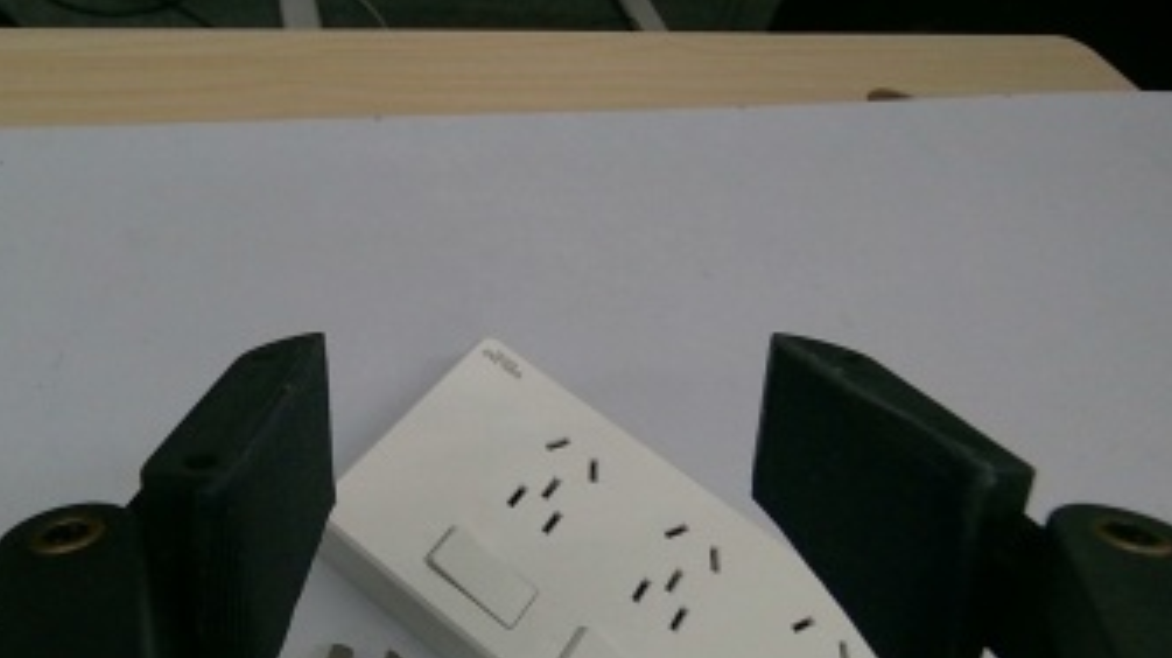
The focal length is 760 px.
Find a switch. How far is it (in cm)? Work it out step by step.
Position in the image: (460, 558)
Edges: (441, 544), (523, 609)
Size in pixels = sqrt((523 - 441)^2 + (609 - 544)^2) = 105 px
Actual size ≈ 2.8 cm
Distance = focal length * actual size / size in pixels = 760 * 2.8 / 105 = 20.3 cm
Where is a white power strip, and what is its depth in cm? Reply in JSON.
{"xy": [638, 621], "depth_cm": 20.8}
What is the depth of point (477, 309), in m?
0.290
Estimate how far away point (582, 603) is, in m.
0.207
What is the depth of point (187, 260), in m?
0.275
